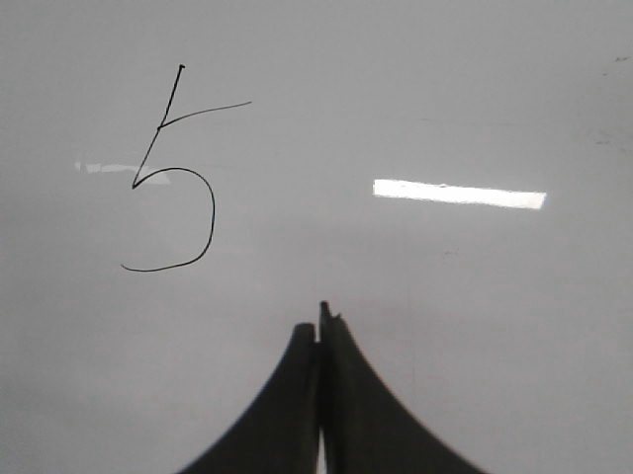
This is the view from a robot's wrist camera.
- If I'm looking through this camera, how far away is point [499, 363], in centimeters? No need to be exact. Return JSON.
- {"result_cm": 36}
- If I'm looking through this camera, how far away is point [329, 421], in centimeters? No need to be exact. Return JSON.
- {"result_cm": 9}
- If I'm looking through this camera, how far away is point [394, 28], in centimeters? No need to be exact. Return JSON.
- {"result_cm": 38}
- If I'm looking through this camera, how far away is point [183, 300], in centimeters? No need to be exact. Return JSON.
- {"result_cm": 41}
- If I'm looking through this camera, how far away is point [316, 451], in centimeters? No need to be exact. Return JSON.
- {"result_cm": 7}
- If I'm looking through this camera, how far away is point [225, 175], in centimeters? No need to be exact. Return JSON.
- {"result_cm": 40}
